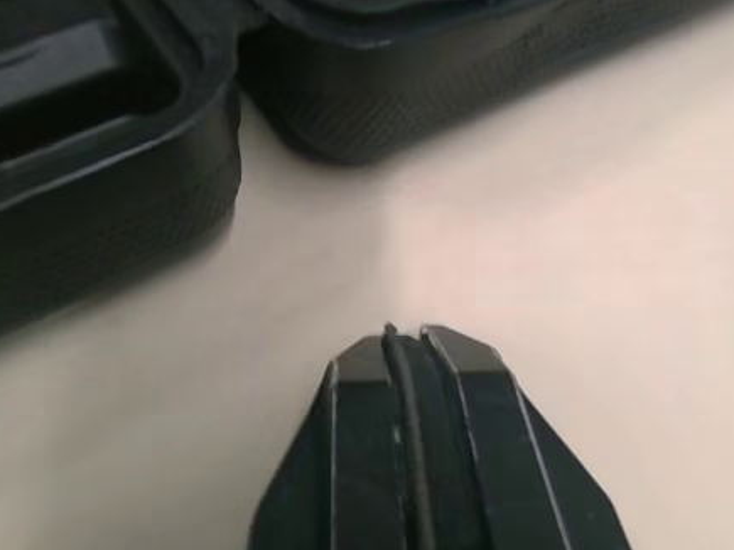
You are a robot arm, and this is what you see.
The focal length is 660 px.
Q1. Is the tool case at pixel (383,105) less than 7 cm out from the lens? Format: JSON
A1. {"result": false}

Q2. depth check: point (414,437) vs point (230,299), which is farther
Format: JSON
A2. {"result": "point (230,299)"}

Q3. Is point (554,117) more than 30 cm from where the picture was taken? Format: JSON
A3. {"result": false}

Q4. Tell me how far into the scene point (385,16) sits, measured from the camera. Measure in cm. No need to be exact. Format: JSON
A4. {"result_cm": 10}

Q5. How far is point (230,299) away from the tool case at pixel (383,105) (cm)? No need to be exact. Format: JSON
A5. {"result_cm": 4}

Q6. How far apart, point to point, are point (414,437) and point (53,385) (cm)? No need to be exact. Format: JSON
A6. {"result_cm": 6}

